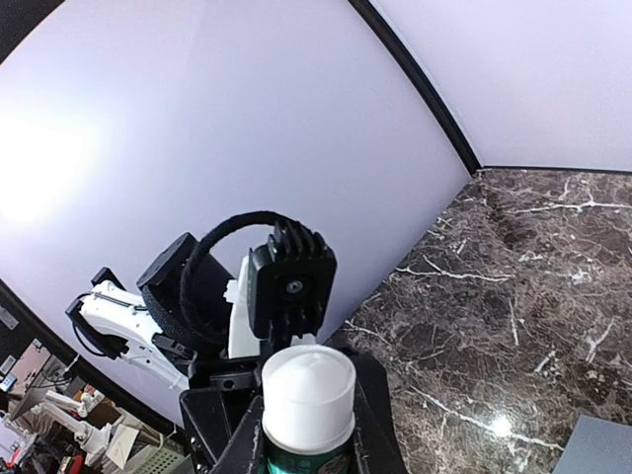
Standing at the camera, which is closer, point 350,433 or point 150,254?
point 350,433

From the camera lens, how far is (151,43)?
542 millimetres

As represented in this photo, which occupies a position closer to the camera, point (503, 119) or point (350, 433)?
point (350, 433)

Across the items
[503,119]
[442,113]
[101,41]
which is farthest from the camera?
[442,113]

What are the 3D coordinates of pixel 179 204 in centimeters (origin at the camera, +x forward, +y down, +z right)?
(61.4, -6.2, -24.4)

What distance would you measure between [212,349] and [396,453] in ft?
0.599

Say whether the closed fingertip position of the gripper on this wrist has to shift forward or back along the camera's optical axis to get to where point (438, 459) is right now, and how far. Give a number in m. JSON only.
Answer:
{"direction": "back", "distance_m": 0.036}

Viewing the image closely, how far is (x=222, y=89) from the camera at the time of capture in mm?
605

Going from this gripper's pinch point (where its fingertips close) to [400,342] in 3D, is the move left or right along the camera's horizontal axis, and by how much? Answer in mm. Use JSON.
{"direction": "right", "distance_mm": 165}

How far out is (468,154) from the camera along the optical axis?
2.640 feet

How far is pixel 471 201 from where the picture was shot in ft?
2.330

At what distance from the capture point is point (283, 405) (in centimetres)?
6.6

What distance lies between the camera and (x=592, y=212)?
0.431 meters

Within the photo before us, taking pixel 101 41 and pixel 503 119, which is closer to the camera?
pixel 101 41

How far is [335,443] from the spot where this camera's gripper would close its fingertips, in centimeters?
2.6

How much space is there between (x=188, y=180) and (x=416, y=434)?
61.9 cm

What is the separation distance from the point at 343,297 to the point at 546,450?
0.540 meters

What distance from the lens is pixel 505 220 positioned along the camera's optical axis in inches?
23.24

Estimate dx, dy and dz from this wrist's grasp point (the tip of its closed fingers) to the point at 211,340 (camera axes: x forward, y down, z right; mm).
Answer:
(129, 19, -67)

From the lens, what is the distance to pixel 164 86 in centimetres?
56.7

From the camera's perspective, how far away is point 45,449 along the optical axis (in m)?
2.105

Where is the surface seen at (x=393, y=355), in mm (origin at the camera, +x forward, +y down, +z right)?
(552, 204, 151)

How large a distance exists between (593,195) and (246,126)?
2.201ft

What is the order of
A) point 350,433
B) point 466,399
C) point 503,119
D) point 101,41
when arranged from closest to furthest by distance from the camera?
point 350,433
point 466,399
point 101,41
point 503,119

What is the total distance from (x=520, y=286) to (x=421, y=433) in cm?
50.1

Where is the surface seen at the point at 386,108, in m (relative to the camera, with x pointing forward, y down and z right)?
(0.726, -0.298, 0.183)

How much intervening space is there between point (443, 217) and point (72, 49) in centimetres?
88.8
